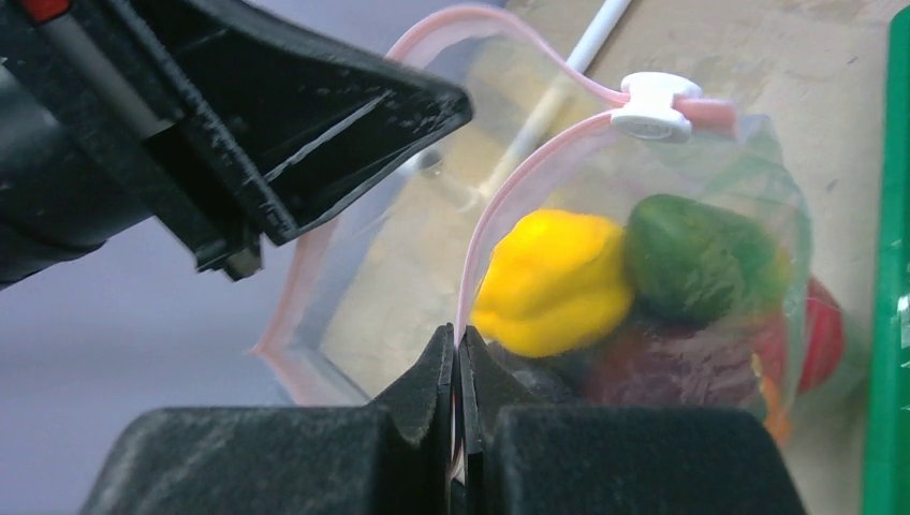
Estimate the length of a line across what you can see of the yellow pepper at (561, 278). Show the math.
Physical span ≈ 7.4 cm
Edges: (535, 357), (583, 214)
Span in the image = √((583 - 535)² + (357 - 214)²) = 151 px
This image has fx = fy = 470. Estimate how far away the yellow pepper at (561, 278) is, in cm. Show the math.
Depth = focal length × physical span / span in the image = 470 × 7.4 / 151 = 23.0 cm
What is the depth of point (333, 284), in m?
0.669
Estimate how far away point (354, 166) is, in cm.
16.4
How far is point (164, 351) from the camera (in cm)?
55.0
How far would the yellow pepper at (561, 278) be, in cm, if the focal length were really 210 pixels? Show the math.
Depth = focal length × physical span / span in the image = 210 × 7.4 / 151 = 10.3 cm
